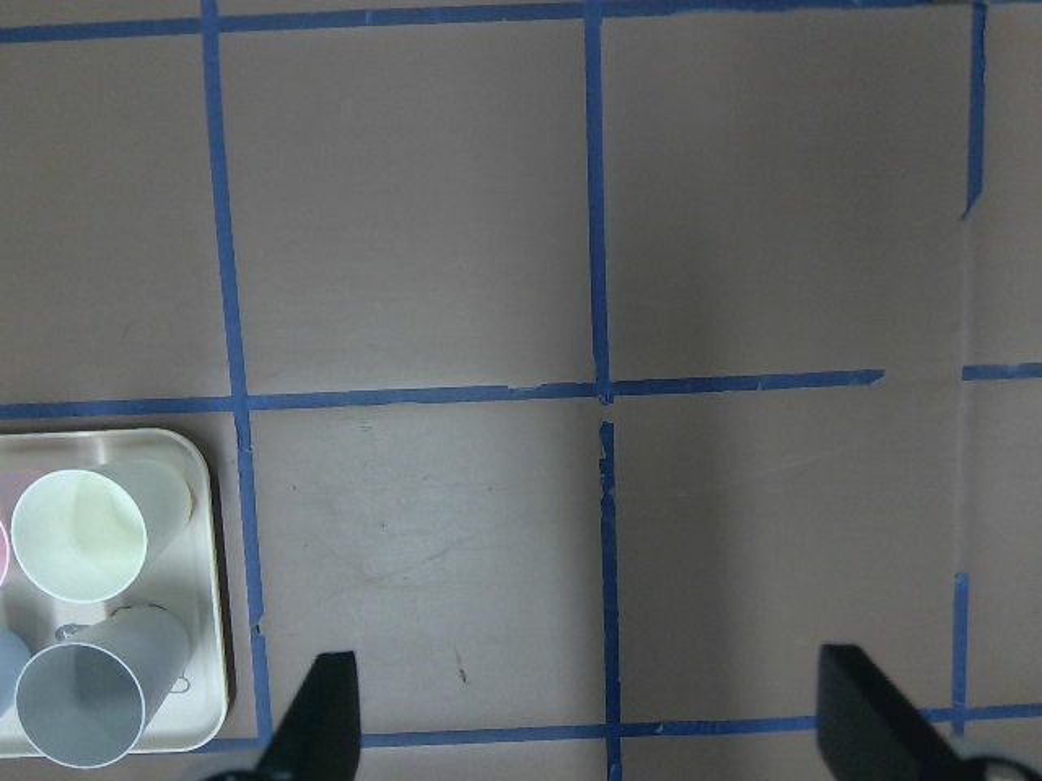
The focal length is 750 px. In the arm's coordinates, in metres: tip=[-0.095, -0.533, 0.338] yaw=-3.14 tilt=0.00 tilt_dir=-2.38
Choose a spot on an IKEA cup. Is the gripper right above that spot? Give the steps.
IKEA cup: at (88, 527)
Spot straight below the gripper: (543, 426)
Error right in the picture ~ -0.288 m
Error up in the picture ~ -0.059 m
Picture right, in the arm's axes = (cos(yaw), sin(yaw)) = (cos(-3.14), sin(-3.14)) = (-1.000, -0.002)
Picture up, in the arm's axes = (-sin(yaw), cos(yaw)) = (0.002, -1.000)
Move = error right * picture right + error up * picture up = -0.288 * (-1.000, -0.002) + (-0.059) * (0.002, -1.000) = (0.288, 0.060) m
New position = tip + move = (-0.095, -0.533) + (0.288, 0.060) = (0.193, -0.473) m
Length of the move = sqrt(0.288**2 + 0.060**2) = 0.294 m
Lined up (within 0.02 m)? 0.294 >= 0.02, so no
